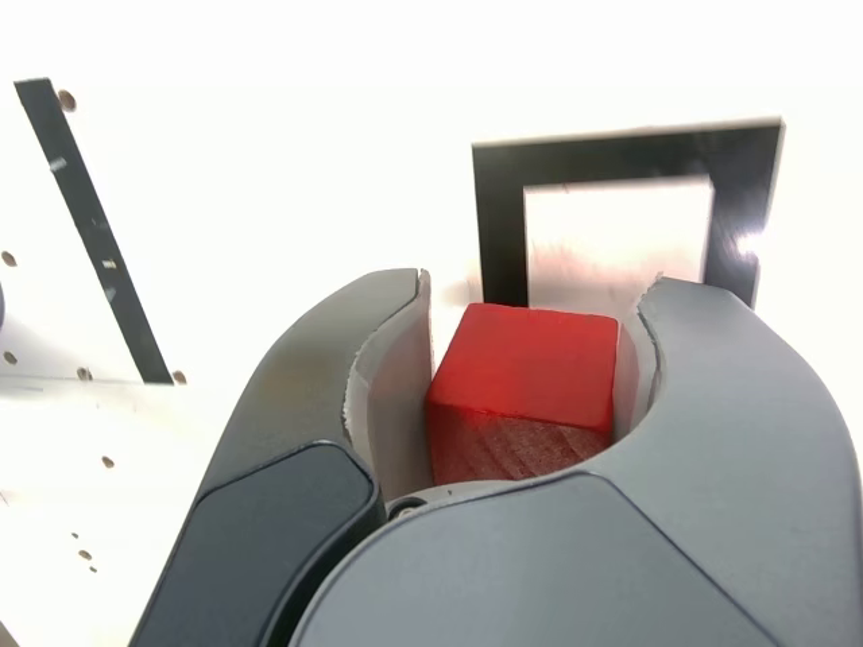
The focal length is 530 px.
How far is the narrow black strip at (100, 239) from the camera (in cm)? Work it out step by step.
Actual size ≈ 14.8 cm
Edge pixels: (32, 80), (162, 383)
Size in pixels = √((162 - 32)² + (383 - 80)²) = 330 px
Depth = focal length · actual size / size in pixels = 530 · 14.8 / 330 = 23.8 cm
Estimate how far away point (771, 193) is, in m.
0.169
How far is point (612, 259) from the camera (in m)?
0.191
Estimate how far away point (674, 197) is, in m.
0.176
